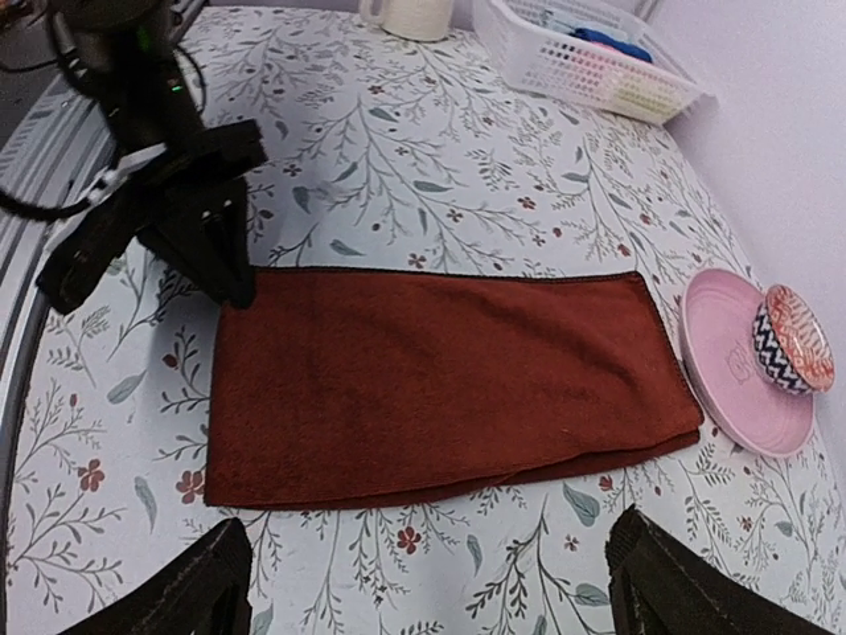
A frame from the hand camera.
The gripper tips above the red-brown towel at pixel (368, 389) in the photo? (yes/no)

No.

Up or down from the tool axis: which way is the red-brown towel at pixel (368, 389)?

down

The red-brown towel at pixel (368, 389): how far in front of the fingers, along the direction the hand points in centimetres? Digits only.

15.1

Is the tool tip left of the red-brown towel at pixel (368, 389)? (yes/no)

No.

